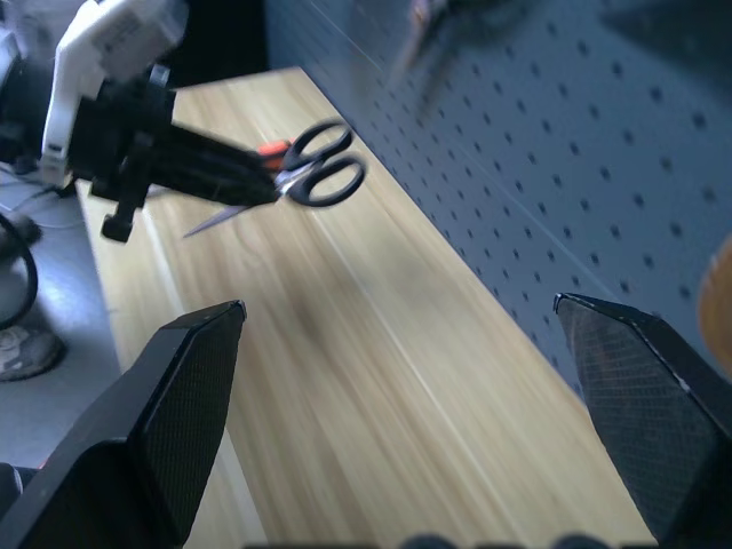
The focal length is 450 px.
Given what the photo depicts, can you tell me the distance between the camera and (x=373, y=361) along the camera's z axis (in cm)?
32.6

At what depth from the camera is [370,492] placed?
0.27m

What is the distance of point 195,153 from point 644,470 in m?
0.24

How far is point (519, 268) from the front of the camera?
0.34 meters

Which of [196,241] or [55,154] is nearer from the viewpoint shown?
[55,154]

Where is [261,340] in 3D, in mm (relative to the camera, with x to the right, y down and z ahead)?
(-74, 49, 331)

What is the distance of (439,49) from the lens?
0.34 m

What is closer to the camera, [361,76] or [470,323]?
[470,323]

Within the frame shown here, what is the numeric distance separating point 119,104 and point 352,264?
8.35 inches

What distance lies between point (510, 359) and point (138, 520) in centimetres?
30.9

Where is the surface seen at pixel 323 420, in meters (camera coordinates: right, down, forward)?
(-0.026, 0.097, 0.297)

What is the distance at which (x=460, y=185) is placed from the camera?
1.241ft

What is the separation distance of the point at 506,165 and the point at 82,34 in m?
0.26

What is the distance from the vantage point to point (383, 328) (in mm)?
344

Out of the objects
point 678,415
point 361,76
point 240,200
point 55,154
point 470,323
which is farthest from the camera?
point 361,76

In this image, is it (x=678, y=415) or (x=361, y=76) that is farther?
(x=361, y=76)

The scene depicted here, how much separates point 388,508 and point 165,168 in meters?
0.23

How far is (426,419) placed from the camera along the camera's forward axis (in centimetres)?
30.2

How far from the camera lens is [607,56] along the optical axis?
8.94 inches

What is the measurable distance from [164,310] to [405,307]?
18.7 centimetres

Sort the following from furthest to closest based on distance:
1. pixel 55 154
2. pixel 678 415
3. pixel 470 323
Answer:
1. pixel 470 323
2. pixel 55 154
3. pixel 678 415

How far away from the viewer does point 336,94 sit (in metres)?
0.54

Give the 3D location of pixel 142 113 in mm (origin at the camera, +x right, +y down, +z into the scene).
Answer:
(-110, -80, 223)
